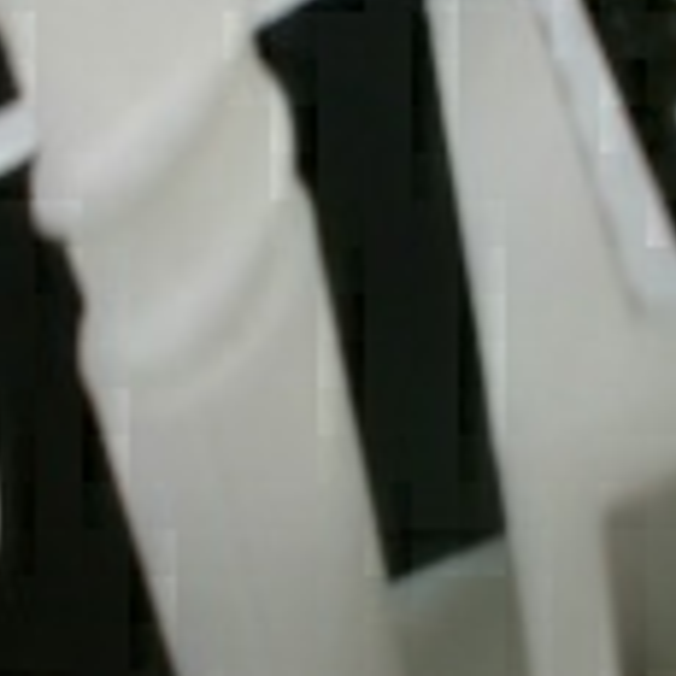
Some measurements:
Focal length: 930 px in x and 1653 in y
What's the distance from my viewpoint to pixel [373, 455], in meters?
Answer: approximately 0.169 meters
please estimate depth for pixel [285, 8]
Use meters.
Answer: approximately 0.216 meters
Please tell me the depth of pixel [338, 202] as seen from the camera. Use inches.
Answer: approximately 7.6 inches
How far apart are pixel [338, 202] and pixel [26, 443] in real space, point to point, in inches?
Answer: approximately 2.7 inches
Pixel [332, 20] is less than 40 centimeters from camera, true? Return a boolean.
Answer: true
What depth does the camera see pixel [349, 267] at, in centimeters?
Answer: approximately 18.6 centimeters
